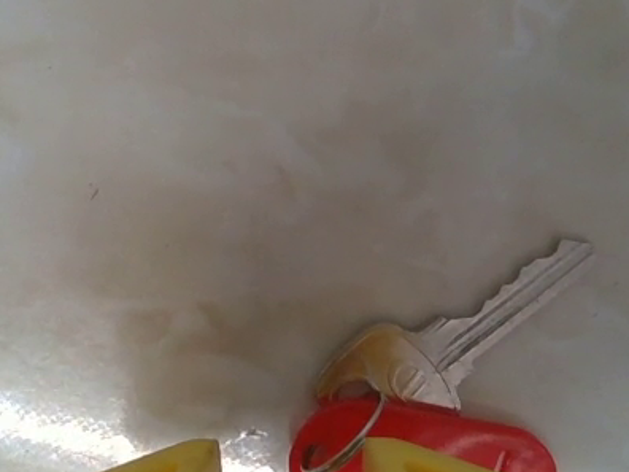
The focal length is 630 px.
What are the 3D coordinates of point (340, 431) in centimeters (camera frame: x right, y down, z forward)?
(0.4, 3.3, 10.5)

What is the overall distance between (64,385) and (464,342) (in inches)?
2.73

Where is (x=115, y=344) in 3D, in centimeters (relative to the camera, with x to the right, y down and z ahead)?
(-3.4, 1.8, 10.5)

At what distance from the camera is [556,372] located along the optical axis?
0.112m

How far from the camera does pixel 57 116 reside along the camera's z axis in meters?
0.097

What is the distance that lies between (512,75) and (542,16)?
10 millimetres

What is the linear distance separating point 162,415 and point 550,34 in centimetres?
9.0

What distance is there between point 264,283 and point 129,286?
0.074 ft

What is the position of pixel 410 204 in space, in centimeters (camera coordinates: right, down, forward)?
(1.6, -0.5, 10.4)

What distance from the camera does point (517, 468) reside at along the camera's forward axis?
0.362ft

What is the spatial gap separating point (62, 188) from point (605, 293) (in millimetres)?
93

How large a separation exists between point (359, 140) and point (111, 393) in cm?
6.0

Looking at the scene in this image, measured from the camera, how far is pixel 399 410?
0.107 m

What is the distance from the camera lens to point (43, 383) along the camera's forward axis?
0.345 ft

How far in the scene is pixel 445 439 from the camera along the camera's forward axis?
4.23 inches

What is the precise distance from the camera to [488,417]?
112mm

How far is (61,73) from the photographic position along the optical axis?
0.314 ft

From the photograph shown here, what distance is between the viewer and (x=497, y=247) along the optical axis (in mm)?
107
